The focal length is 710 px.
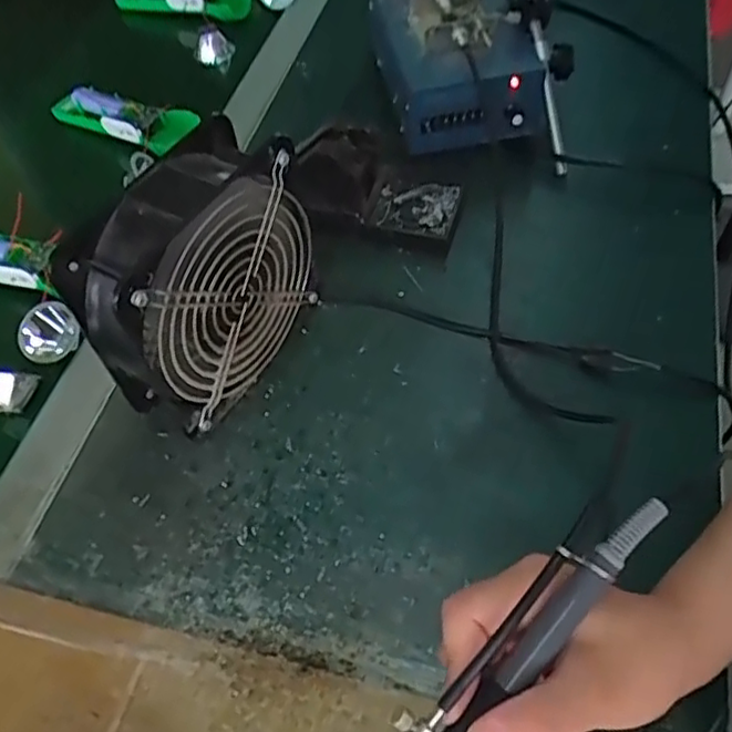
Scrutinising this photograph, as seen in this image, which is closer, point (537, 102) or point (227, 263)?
point (227, 263)

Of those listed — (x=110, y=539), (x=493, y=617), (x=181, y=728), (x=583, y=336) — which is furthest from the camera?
(x=583, y=336)

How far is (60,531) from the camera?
0.415 metres

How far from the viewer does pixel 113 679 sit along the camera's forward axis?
36.4 centimetres

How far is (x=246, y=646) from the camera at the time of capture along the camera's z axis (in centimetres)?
37.2

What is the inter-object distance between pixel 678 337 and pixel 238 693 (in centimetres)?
42.0

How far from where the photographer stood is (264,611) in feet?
1.268

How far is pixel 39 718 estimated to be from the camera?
0.355 metres

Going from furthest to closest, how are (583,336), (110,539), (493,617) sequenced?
1. (583,336)
2. (110,539)
3. (493,617)

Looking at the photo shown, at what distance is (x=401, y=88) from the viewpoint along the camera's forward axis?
19.18 inches

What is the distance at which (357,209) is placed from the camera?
0.494 metres

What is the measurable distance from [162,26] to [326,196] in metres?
0.276

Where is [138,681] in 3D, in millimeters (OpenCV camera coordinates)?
(-116, 162, 363)

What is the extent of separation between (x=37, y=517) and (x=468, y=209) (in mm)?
351

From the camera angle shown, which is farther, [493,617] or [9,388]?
[9,388]

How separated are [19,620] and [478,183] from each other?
0.405 metres

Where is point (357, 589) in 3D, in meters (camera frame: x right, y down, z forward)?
(-0.005, 0.124, 0.391)

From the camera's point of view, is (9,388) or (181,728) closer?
(181,728)

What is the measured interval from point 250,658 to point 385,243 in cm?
28.7

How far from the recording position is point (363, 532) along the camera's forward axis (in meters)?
0.409

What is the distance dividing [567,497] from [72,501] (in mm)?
291

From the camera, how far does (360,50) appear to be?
517mm

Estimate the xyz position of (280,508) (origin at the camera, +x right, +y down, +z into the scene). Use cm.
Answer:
(-5.1, 8.5, 42.0)
